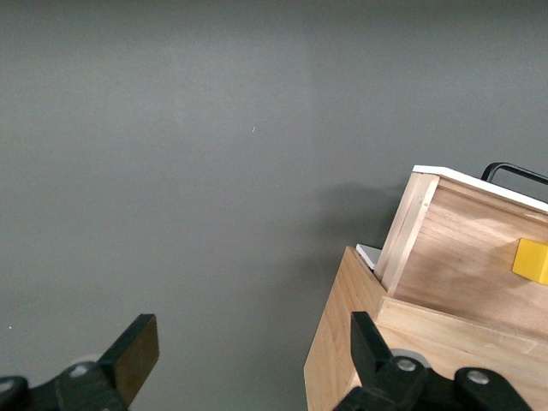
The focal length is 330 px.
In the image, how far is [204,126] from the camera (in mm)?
544

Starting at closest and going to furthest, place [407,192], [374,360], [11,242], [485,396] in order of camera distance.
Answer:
[485,396]
[374,360]
[407,192]
[11,242]

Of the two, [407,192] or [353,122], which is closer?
[407,192]

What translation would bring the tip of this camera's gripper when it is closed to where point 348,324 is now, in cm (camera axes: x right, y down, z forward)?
(11.1, 10.0, 29.8)

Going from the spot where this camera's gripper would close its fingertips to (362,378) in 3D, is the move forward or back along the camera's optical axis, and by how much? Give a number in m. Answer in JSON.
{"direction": "back", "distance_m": 0.031}

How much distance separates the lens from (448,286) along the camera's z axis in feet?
1.549

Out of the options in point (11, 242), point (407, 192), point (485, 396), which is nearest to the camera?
point (485, 396)

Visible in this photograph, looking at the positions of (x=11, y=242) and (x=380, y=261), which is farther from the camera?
(x=11, y=242)

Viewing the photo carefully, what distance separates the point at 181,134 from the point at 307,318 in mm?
396

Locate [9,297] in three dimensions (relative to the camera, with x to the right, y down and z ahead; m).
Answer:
(-0.492, 0.163, 0.606)

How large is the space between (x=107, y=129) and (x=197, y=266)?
0.906 ft

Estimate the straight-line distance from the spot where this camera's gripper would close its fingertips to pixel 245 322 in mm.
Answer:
475

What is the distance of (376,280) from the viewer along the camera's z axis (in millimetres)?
438

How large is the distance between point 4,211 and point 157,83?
35.4cm

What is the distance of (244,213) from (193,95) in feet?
0.692

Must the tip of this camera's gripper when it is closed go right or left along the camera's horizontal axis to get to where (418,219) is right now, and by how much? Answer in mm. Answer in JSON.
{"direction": "right", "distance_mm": 178}

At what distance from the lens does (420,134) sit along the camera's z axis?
0.544m

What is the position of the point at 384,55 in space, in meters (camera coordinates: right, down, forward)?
(0.171, -0.243, 0.521)

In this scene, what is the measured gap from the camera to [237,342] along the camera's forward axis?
0.622 metres

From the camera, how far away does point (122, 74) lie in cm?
52.9

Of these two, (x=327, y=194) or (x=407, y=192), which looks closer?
(x=407, y=192)

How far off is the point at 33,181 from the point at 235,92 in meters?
0.379

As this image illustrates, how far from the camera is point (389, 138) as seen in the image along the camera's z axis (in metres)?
0.546

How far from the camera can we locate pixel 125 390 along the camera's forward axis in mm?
120

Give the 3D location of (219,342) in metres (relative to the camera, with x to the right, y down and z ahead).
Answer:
(-0.107, 0.252, 0.622)

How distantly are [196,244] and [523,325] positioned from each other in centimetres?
52.4

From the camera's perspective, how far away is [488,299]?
476mm
